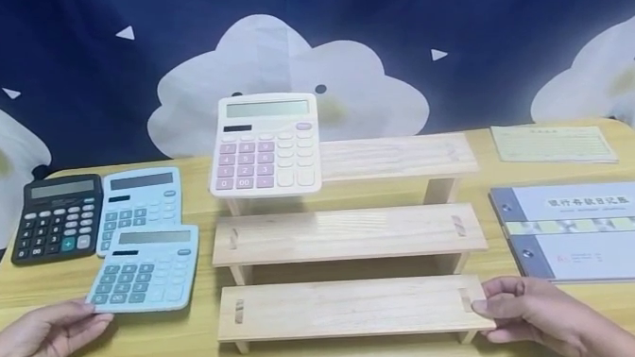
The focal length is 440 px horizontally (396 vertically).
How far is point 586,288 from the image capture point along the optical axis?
556 millimetres

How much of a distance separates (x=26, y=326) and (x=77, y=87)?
362 mm

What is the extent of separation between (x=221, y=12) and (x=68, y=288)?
45.7cm

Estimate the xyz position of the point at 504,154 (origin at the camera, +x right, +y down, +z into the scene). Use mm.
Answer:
(298, -43, 728)

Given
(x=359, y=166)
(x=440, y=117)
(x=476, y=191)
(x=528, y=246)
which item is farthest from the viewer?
(x=440, y=117)

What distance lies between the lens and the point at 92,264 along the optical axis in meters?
0.60

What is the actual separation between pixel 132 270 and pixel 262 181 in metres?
0.23

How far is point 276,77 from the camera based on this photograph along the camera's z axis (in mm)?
650

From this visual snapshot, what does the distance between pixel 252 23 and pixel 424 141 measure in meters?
0.29

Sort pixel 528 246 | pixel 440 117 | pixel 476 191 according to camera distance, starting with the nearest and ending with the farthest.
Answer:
pixel 528 246, pixel 476 191, pixel 440 117

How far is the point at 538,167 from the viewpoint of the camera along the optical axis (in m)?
0.70

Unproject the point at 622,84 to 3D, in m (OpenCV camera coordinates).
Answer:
(0.501, -0.173, 0.753)

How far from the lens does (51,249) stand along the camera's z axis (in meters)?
0.62

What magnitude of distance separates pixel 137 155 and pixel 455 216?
0.53 m

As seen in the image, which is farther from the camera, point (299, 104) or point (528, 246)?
point (528, 246)

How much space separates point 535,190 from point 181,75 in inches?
21.54

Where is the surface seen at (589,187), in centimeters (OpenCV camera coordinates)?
(38.7, 1.3, 65.7)

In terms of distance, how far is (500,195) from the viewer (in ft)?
2.16

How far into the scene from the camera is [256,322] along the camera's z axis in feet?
1.62

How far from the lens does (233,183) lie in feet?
1.52

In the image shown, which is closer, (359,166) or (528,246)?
(359,166)

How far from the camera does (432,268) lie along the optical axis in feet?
1.93

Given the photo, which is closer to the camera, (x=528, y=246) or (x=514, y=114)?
(x=528, y=246)
